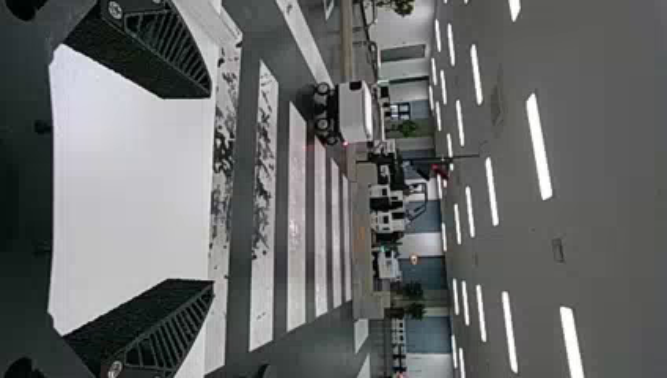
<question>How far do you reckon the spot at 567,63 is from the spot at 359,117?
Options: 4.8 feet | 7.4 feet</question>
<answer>7.4 feet</answer>
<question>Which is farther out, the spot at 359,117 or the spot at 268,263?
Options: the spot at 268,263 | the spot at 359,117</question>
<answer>the spot at 359,117</answer>
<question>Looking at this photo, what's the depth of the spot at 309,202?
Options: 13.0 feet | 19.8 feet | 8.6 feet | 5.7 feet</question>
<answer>13.0 feet</answer>
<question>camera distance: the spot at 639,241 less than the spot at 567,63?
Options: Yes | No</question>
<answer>Yes</answer>
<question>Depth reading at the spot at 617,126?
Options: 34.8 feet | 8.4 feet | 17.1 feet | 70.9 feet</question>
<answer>8.4 feet</answer>
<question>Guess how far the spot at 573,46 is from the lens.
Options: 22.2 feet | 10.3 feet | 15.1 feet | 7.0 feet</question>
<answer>10.3 feet</answer>
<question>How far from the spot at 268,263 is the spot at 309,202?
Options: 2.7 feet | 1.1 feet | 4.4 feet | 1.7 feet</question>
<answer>4.4 feet</answer>
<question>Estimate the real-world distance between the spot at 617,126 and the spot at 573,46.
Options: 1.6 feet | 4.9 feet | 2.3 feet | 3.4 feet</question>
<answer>3.4 feet</answer>
